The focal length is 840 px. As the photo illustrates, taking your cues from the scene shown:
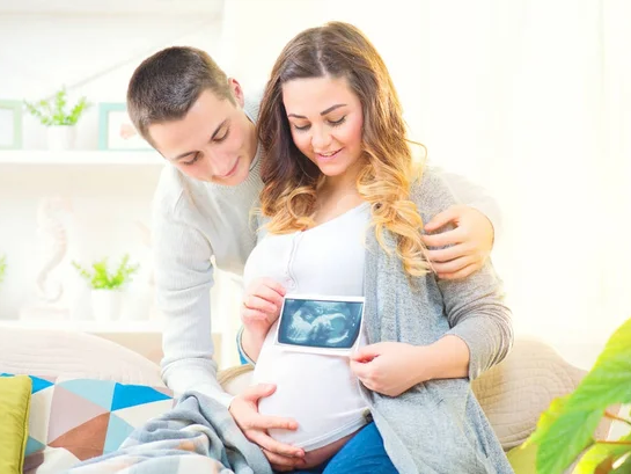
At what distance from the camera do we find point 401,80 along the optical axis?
261cm

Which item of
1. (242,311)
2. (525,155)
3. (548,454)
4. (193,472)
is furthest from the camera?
(525,155)

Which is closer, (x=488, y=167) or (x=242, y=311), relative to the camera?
(x=242, y=311)

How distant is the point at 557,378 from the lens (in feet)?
5.62

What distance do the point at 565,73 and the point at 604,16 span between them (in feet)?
0.57

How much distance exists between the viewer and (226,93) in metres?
1.61

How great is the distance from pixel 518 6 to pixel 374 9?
50cm

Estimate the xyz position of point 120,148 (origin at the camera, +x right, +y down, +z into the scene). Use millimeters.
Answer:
(-679, -307, 2933)

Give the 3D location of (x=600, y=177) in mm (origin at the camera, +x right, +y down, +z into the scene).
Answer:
(760, -158, 2260)

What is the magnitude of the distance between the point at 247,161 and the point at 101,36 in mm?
1686

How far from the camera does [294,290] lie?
151 cm

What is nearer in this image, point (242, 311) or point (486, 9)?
point (242, 311)

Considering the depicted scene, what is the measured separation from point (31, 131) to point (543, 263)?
1.84 metres

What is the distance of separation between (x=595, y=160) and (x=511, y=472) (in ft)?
3.77

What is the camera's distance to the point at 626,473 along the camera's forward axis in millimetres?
415

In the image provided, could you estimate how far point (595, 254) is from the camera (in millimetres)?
2278

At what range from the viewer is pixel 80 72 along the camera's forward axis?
3054 mm

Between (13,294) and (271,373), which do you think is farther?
(13,294)

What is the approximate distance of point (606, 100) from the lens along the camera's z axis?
2274 millimetres

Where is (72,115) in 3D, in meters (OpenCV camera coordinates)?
(-0.84, -0.42, 2.90)

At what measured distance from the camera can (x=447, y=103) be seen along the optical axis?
2.50 m

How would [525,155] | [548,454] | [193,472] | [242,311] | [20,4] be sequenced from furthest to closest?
[20,4] > [525,155] > [242,311] > [193,472] > [548,454]

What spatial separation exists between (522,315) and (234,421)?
45.6 inches
